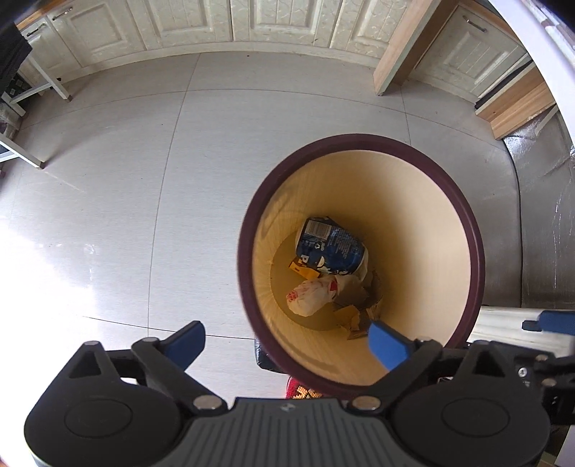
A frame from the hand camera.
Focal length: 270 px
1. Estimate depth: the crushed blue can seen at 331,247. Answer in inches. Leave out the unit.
15.9
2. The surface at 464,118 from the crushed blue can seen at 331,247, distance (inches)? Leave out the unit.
39.0
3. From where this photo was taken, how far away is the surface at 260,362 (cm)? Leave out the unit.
46.1
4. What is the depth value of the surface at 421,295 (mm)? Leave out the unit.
315
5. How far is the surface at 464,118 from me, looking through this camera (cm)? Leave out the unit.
82.5
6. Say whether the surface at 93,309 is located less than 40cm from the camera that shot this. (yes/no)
No.
